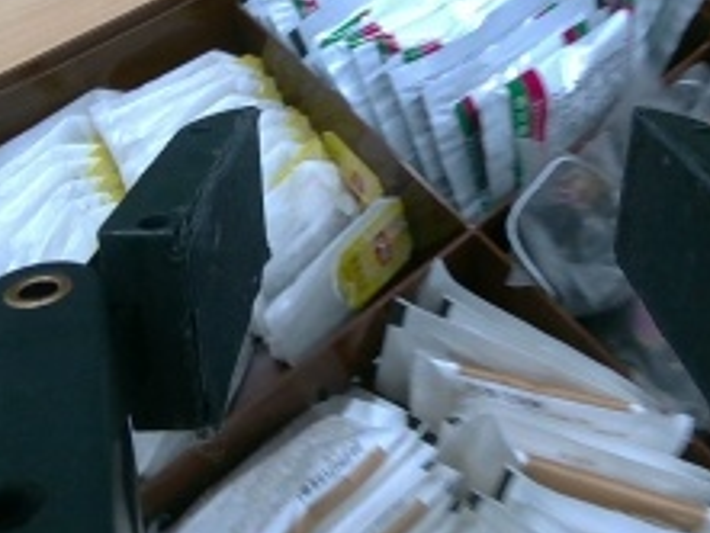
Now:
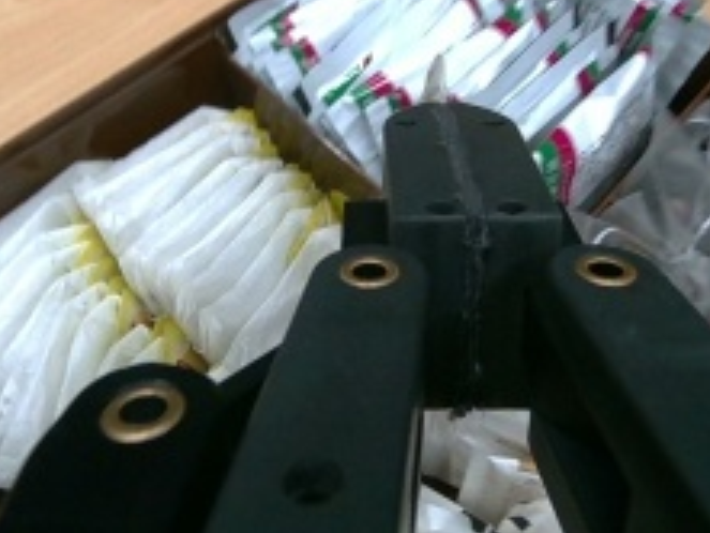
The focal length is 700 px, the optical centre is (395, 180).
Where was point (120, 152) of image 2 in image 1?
[136, 84]
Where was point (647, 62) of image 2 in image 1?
[629, 19]
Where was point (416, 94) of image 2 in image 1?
[404, 42]
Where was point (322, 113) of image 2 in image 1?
[318, 57]
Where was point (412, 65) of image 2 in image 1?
[406, 19]
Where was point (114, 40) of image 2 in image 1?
hidden
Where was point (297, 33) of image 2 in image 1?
out of view
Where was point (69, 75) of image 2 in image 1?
hidden
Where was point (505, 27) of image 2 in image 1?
out of view
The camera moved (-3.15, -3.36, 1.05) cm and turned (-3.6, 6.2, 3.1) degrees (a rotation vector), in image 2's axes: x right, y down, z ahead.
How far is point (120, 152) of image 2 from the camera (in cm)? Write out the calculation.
In image 1: (136, 84)
Lens distortion: small
With the camera's turn undone = (136, 84) rotated by (3.6, -6.2, -3.1) degrees = (36, 50)
Parallax in y = 50 - 152 = -102 px
Pixels from centre = 50 - 180 = -130 px
Depth = (focal length · move down - pixels from centre · move ahead) / parallax = (700 · (-3.36) - (-130) · 1.05) / (-102) = (-2352 - (-136.5)) / (-102) = -2215.5 / (-102) = 21.7 cm
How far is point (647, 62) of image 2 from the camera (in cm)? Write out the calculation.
In image 1: (629, 19)
Lens distortion: small
With the camera's turn undone = (629, 19) rotated by (3.6, -6.2, -3.1) degrees = (541, -33)
Parallax in x = 541 - 647 = -106 px
Pixels from centre = 541 - 395 = 146 px
Depth = (focal length · move right - pixels from centre · move ahead) / parallax = (700 · (-3.15) - 146 · 1.05) / (-106) = (-2205 - 153.3) / (-106) = -2358.3 / (-106) = 22.2 cm
